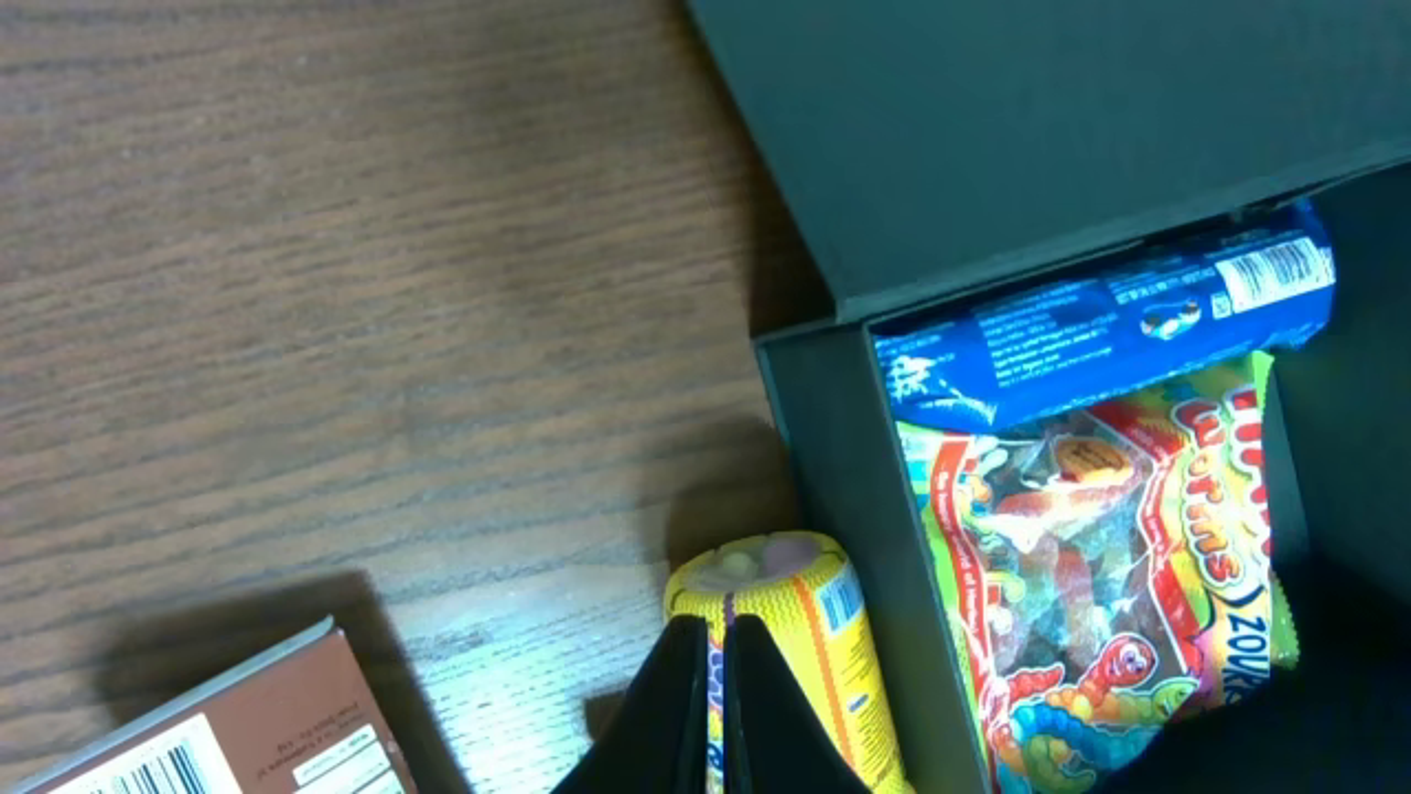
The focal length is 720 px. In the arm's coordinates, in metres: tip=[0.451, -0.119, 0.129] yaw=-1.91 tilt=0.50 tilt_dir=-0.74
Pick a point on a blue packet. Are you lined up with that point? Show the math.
Blue packet: at (1198, 301)
Spot straight below the gripper: (619, 502)
Gap right in the picture ≈ 0.167 m
Gap up in the picture ≈ 0.063 m
Picture right, in the arm's axes = (cos(yaw), sin(yaw)) = (cos(-1.91), sin(-1.91)) = (-0.333, -0.943)
Picture up, in the arm's axes = (-sin(yaw), cos(yaw)) = (0.943, -0.333)
Move = gap right * picture right + gap up * picture up = 0.167 * (-0.333, -0.943) + 0.063 * (0.943, -0.333) = (0.004, -0.178) m
Target = tip + move = (0.451, -0.119) + (0.004, -0.178) = (0.455, -0.297) m
Length of the move = sqrt(0.004^2 + (-0.178)^2) = 0.178 m
Lined up (within 0.02 m)? 0.178 >= 0.02, so no
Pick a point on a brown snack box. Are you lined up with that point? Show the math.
Brown snack box: at (276, 731)
Spot straight below the gripper: (619, 502)
Gap right in the picture ≈ -0.090 m
Gap up in the picture ≈ -0.053 m
Picture right, in the arm's axes = (cos(yaw), sin(yaw)) = (cos(-1.91), sin(-1.91)) = (-0.333, -0.943)
Picture up, in the arm's axes = (-sin(yaw), cos(yaw)) = (0.943, -0.333)
Move = gap right * picture right + gap up * picture up = -0.090 * (-0.333, -0.943) + (-0.053) * (0.943, -0.333) = (-0.020, 0.103) m
Target = tip + move = (0.451, -0.119) + (-0.020, 0.103) = (0.431, -0.016) m
Length of the move = sqrt((-0.020)^2 + 0.103^2) = 0.105 m
Lined up (within 0.02 m)? 0.105 >= 0.02, so no
